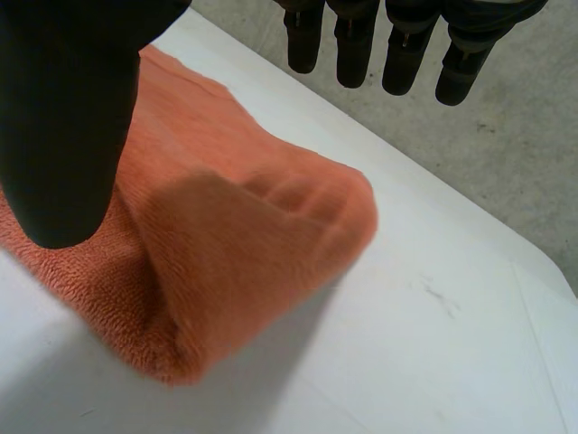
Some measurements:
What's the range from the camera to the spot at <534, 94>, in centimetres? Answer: approx. 54.0cm
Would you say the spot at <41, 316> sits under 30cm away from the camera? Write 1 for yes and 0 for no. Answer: 1
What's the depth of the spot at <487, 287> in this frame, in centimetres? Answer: approx. 36.3cm
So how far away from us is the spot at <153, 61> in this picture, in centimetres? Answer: approx. 36.6cm
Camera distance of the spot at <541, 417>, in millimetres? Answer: approx. 243mm
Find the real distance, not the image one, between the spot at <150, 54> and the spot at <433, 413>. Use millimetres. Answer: approx. 407mm
